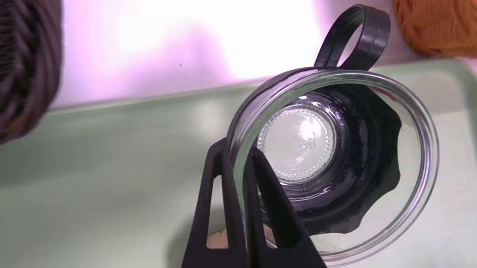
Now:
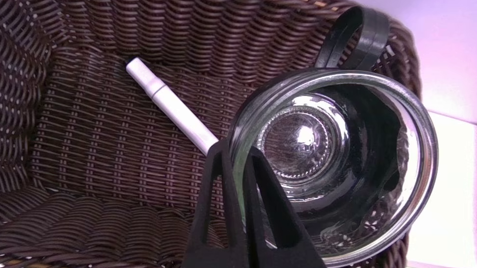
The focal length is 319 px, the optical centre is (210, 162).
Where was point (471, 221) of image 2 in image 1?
[322, 10]
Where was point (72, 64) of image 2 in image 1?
out of view
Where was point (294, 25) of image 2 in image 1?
out of view
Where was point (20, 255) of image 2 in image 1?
out of view
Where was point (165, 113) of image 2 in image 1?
out of view
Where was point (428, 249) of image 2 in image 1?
[268, 62]
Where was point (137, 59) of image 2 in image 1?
out of view
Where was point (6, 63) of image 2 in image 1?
out of view
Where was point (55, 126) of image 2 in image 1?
out of view
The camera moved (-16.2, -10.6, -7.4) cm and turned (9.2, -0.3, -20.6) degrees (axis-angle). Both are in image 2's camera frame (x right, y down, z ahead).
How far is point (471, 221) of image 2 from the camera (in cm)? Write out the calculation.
Match in image 1: (322, 10)
Lens distortion: small
Corrected for the turn = (322, 10) rotated by (-9.2, 0.3, 20.6) degrees = (354, 113)
Disparity in x = 354 − 471 = -117 px
Pixels from centre = 354 − 210 = 144 px
Depth = (focal length × move right − pixels from centre × move ahead) ÷ disparity = (319 × (-16.2) − 144 × (-7.4)) ÷ (-117) = (-5167.8 − (-1065.6)) ÷ (-117) = -4102.2 ÷ (-117) = 35.1 cm
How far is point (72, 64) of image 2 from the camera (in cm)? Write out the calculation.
Match in image 1: out of view, so can't triangulate
Depth ≈ 26.4 cm
